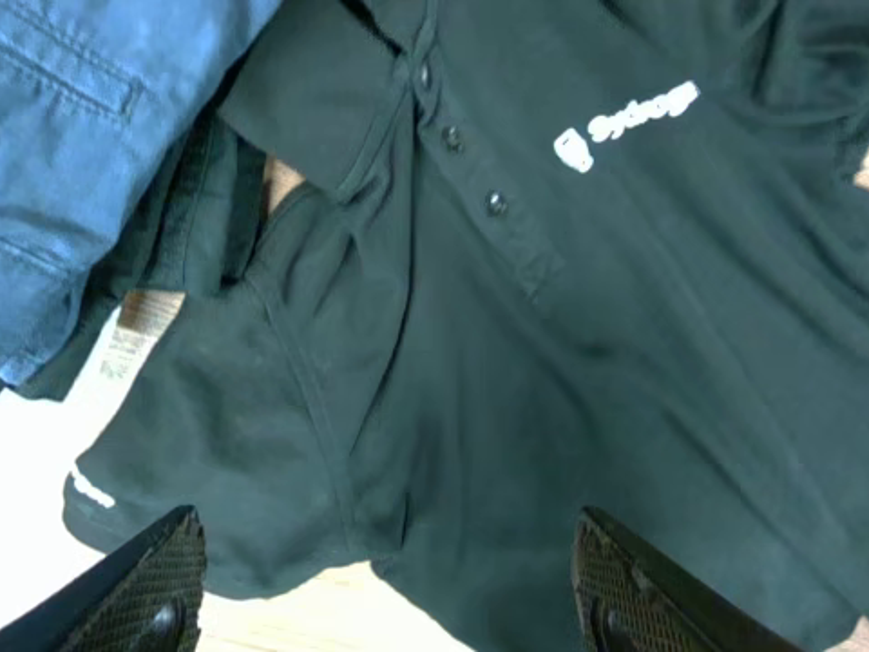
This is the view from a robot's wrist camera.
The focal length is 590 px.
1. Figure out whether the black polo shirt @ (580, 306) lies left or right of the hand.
right
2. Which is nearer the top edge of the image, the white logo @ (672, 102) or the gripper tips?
the white logo @ (672, 102)
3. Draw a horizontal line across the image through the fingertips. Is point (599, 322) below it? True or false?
false
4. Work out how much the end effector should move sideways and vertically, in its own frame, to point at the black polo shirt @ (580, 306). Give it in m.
right by 0.102 m, down by 0.059 m
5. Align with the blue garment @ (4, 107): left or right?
left
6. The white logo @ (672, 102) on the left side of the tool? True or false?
false
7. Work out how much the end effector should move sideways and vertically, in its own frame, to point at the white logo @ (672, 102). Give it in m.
right by 0.141 m, up by 0.044 m
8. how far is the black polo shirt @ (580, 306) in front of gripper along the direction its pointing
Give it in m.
0.223 m
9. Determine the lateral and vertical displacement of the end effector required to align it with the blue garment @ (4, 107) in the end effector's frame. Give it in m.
left by 0.118 m, up by 0.054 m
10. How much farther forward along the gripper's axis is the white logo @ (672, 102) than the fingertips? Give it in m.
0.244 m
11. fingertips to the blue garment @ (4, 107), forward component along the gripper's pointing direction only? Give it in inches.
4.6 in
